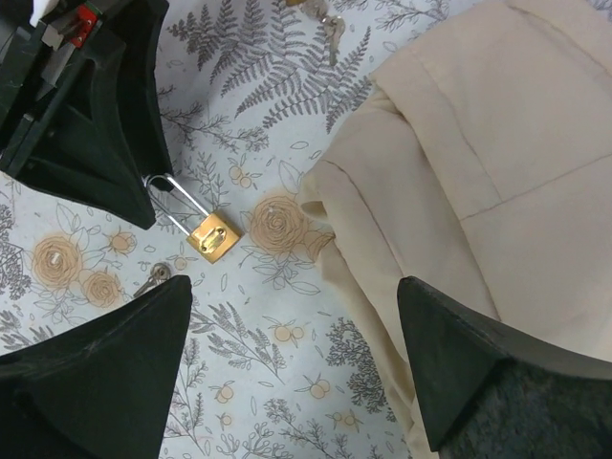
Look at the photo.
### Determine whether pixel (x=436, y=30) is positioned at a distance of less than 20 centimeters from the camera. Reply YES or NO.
NO

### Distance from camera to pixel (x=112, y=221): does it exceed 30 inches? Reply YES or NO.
NO

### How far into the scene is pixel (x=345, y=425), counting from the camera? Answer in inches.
11.4

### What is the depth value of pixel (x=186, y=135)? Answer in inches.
11.7

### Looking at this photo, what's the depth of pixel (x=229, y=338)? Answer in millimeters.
296

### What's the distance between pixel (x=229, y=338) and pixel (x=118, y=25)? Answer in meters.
0.207

